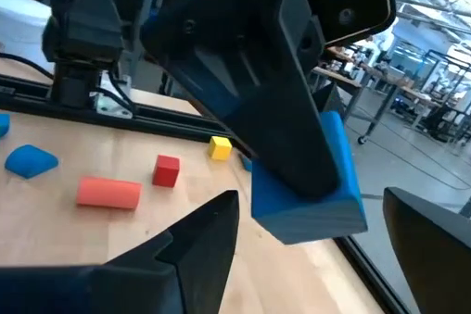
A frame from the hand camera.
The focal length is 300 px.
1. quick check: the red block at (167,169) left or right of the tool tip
left
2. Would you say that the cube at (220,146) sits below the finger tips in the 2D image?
no
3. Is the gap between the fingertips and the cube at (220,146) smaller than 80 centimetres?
yes
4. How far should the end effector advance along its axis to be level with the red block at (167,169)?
about 26.1 centimetres
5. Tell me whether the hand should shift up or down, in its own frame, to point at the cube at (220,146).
down
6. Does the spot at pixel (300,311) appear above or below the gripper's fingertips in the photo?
below
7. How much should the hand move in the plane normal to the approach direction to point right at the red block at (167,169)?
15.8 centimetres to the left, 10.9 centimetres down
